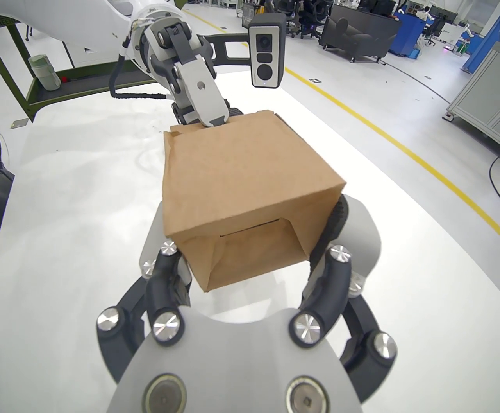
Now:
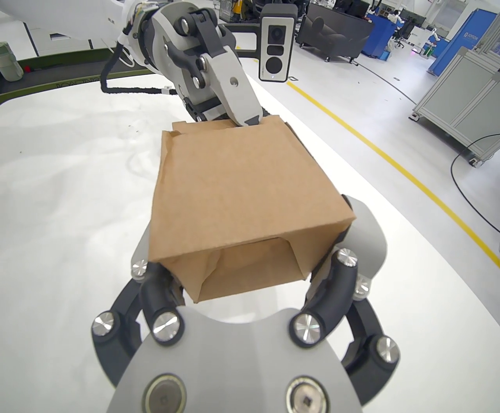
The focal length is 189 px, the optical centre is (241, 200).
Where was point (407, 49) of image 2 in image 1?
[439, 46]
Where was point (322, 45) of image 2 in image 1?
[347, 46]
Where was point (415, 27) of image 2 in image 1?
[446, 24]
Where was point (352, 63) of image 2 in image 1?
[380, 63]
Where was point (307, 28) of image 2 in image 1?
[331, 30]
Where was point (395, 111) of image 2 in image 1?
[428, 111]
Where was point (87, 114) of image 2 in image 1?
[112, 116]
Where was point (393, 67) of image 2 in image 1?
[424, 65]
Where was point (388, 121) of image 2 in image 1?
[419, 121]
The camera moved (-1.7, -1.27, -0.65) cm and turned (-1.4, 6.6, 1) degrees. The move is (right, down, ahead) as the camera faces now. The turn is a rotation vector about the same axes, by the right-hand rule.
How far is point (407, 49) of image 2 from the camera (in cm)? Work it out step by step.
Same point in image 1: (439, 46)
Lens distortion: too large to triangulate
Depth by eye ≈ 465.6 cm
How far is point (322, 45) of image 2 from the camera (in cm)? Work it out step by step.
Same point in image 1: (347, 46)
Lens distortion: too large to triangulate
Depth by eye ≈ 303.8 cm
